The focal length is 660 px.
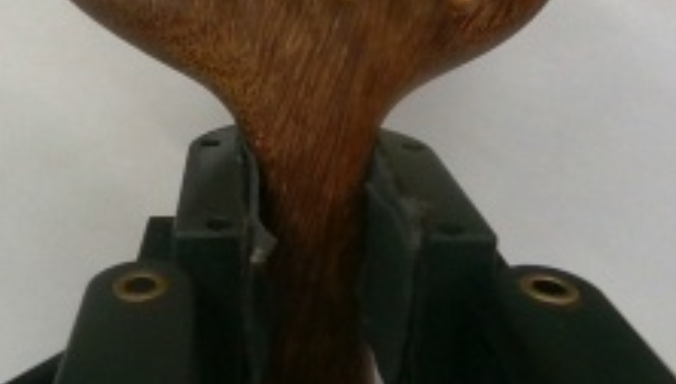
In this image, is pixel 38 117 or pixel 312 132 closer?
pixel 312 132

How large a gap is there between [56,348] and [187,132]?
2.76 inches

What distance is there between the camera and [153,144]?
187 mm

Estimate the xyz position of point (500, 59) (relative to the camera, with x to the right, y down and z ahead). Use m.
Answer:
(0.052, -0.043, 0.223)

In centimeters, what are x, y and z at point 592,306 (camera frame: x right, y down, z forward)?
(2.4, 1.1, 7.0)

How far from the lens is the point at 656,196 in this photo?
0.672 feet

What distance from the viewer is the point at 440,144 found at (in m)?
0.202

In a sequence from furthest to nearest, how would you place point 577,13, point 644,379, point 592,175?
point 577,13, point 592,175, point 644,379

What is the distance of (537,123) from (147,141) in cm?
11.8

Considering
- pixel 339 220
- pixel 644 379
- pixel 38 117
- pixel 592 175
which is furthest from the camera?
pixel 592 175

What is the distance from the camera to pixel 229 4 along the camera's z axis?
0.075 metres

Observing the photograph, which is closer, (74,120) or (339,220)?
(339,220)

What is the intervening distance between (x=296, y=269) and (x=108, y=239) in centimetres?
10.8

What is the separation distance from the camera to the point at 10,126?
0.182 meters

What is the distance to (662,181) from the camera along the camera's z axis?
0.208m

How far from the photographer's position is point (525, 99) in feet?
0.709

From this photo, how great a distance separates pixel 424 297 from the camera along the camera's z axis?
0.068 m

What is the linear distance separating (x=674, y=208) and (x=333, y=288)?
0.511ft

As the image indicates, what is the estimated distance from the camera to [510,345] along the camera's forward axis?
2.56 inches

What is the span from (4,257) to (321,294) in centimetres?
11.9

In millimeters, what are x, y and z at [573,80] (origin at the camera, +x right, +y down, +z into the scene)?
(74, -36, 223)

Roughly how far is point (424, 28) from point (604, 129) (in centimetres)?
15.3
